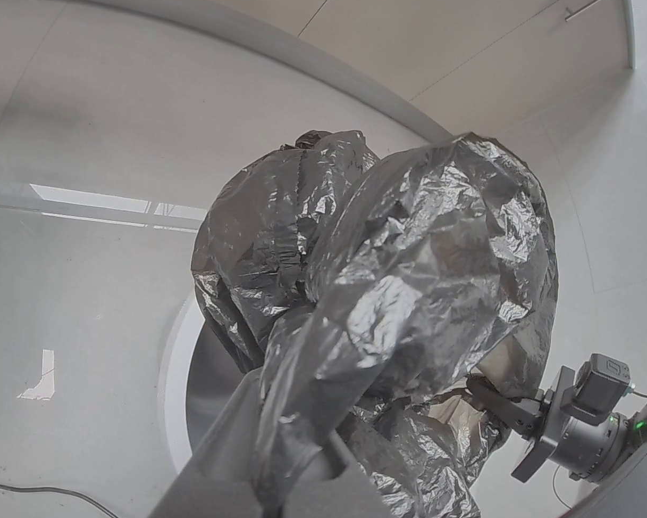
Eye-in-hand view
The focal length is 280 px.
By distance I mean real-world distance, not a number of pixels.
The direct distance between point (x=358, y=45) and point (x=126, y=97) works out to 48.0 cm.
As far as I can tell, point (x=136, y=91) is 33.6 cm from the camera.
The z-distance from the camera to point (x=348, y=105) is 70.2 cm.
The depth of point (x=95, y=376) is 25.1 cm.
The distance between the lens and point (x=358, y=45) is 50.2 cm.
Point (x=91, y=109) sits 28.5 cm from the camera.
